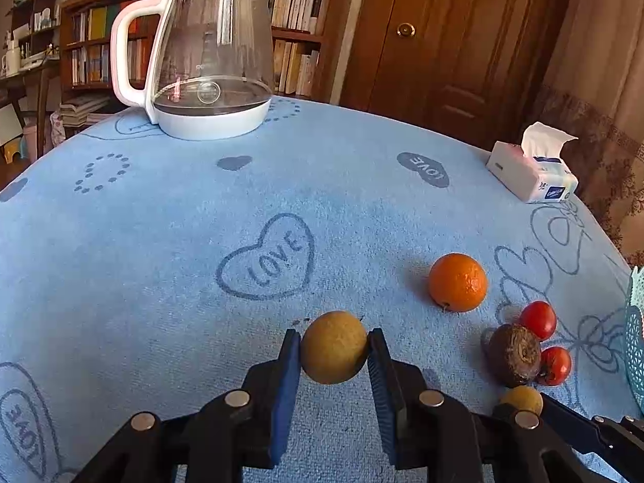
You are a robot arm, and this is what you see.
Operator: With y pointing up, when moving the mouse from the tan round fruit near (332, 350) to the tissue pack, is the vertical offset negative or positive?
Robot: positive
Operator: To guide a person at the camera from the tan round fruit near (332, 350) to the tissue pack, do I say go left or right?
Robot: right
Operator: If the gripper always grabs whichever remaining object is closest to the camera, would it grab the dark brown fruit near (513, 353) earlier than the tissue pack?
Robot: yes
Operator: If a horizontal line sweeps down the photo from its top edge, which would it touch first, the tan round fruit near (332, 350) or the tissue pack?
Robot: the tissue pack
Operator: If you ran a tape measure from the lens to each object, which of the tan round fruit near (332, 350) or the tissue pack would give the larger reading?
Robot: the tissue pack
